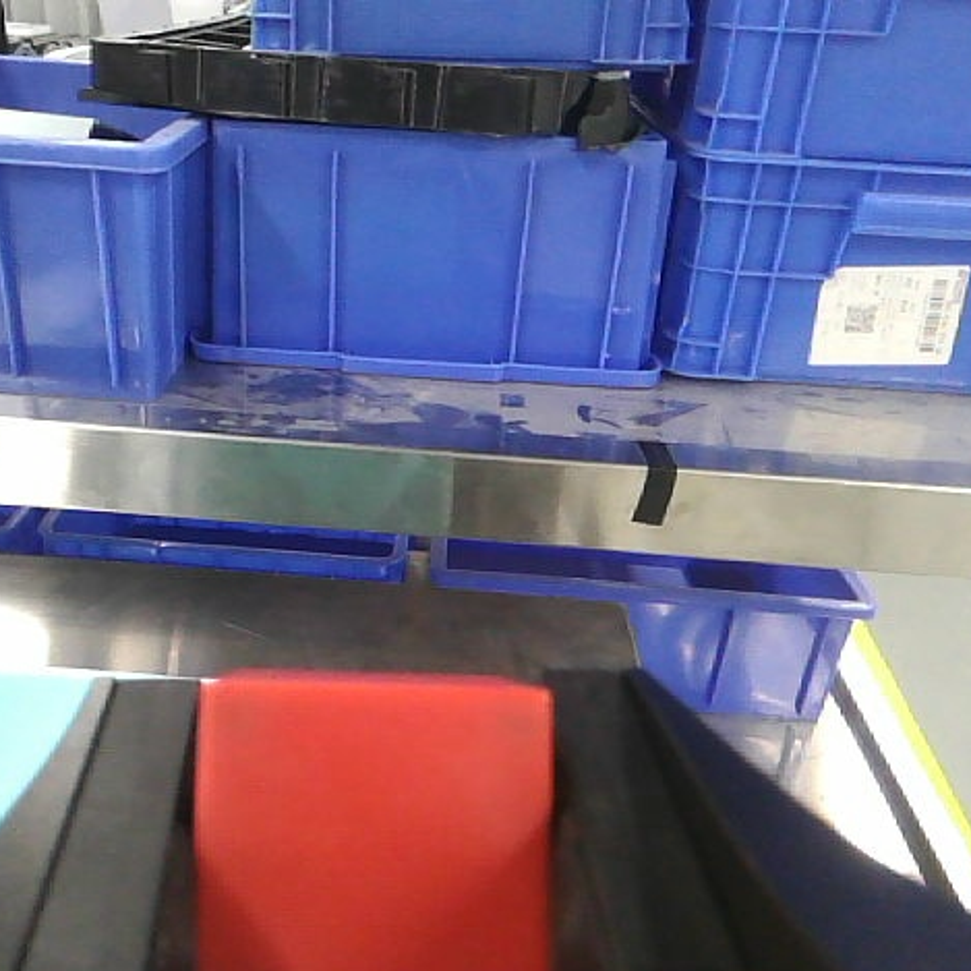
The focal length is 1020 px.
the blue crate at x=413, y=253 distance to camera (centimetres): 74.0
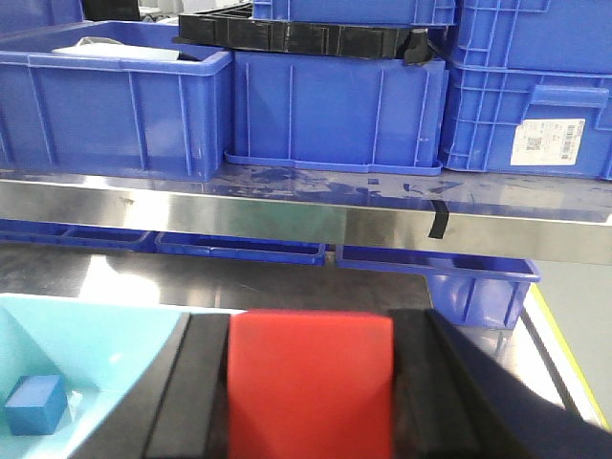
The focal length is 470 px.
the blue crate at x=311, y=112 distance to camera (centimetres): 73.7
